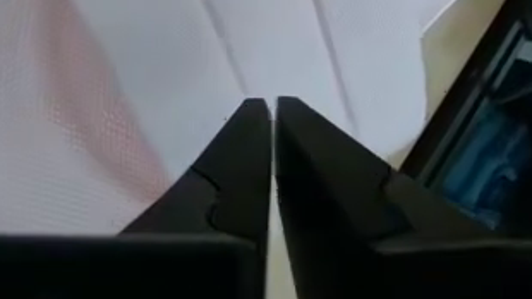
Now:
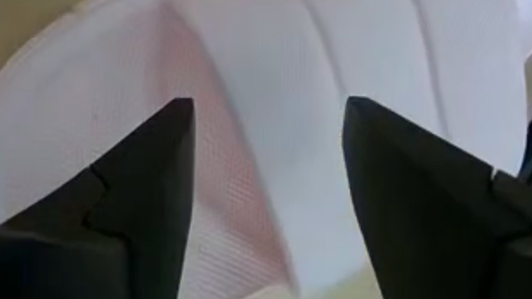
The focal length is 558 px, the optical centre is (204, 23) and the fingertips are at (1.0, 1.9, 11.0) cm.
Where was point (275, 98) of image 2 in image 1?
[163, 74]
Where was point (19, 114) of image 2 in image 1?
out of view
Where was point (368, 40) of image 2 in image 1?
[258, 10]
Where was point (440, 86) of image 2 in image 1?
[338, 59]
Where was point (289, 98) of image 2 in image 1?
[178, 74]
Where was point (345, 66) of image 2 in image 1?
[235, 37]
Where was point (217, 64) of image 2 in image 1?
[99, 39]
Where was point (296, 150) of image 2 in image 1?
[191, 127]
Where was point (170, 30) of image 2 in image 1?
[57, 2]
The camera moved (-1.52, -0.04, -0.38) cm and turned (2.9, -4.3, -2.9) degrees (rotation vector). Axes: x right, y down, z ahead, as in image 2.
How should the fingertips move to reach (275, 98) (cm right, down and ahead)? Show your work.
In image 1: (163, 74)
Lens distortion: small
Corrected for the turn = (163, 74) rotated by (-2.9, 4.3, 2.9) degrees = (202, 101)
Parallax in x = 202 - 275 = -73 px
Pixels from centre = 202 - 204 = -2 px
Depth = (focal length × move right - pixels from centre × move ahead) / parallax = (558 × (-1.52) - (-2) × (-0.38)) / (-73) = (-848.16 - 0.76) / (-73) = -848.92 / (-73) = 11.6 cm
Right of the camera = (x - centre x) × depth / focal length = (275 - 204) × 11.6 / 558 = 1.5 cm
Down from the camera = (y - centre y) × depth / focal length = (98 - 23) × 11.6 / 558 = 1.6 cm
Offset = (right, down, depth) - fingertips = (1.5, 1.6, 11.6) - (1.0, 1.9, 11.0) = (0.5, -0.3, 0.6) cm
Between the fingers? maybe
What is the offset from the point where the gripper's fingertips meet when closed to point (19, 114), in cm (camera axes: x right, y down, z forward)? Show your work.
In image 1: out of view, so can't triangulate
Depth ≈ 13.1 cm
Right of the camera = (x - centre x) × depth / focal length = (19 - 204) × 13.1 / 558 = -4.3 cm
Down from the camera = (y - centre y) × depth / focal length = (114 - 23) × 13.1 / 558 = 2.1 cm
Offset = (right, down, depth) - fingertips = (-4.3, 2.1, 13.1) - (1.0, 1.9, 11.0) = (-5.3, 0.2, 2.1) cm
Between the fingers? no
